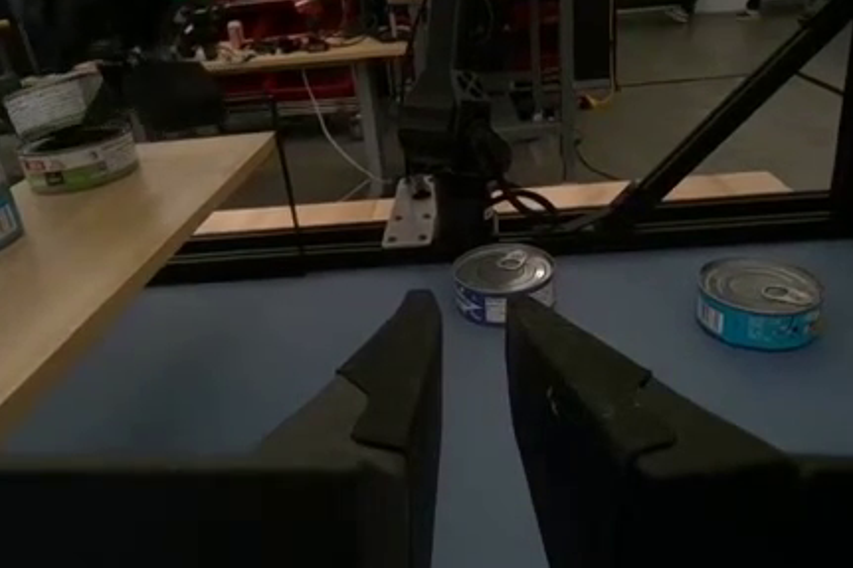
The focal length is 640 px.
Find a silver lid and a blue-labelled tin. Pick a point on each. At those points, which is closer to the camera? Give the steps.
Silver lid: pixel (505, 268), depth ≈ 54.2 cm
Blue-labelled tin: pixel (760, 299), depth ≈ 45.5 cm
Comparison: 45.5 < 54.2
Closer to the camera: blue-labelled tin
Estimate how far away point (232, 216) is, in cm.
77.6
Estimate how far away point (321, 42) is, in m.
2.958
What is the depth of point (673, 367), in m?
0.446
